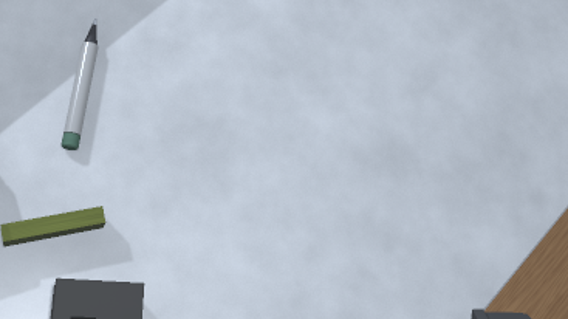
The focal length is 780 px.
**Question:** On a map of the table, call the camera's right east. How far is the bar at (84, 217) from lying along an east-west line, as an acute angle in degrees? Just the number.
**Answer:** 15

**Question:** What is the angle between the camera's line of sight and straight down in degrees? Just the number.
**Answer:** 24

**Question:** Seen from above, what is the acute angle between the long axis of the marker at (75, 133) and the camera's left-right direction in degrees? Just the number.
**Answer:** 84

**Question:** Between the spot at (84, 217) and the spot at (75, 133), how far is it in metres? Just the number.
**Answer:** 0.06

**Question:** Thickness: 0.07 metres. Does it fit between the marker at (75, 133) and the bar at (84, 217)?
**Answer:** No

